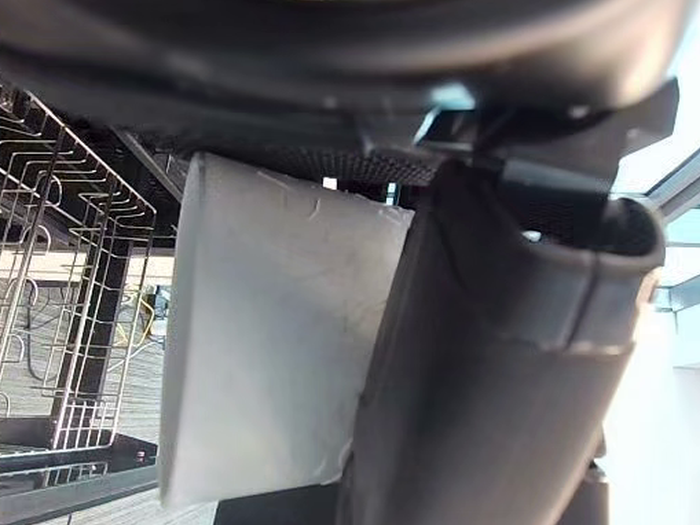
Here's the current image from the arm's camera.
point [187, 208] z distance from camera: 86 mm
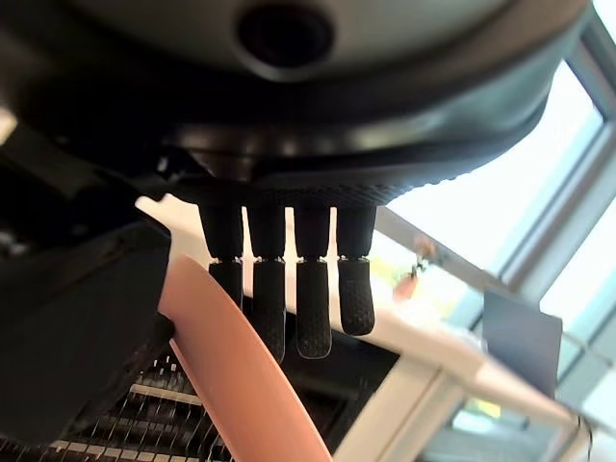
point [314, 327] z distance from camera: 126 mm
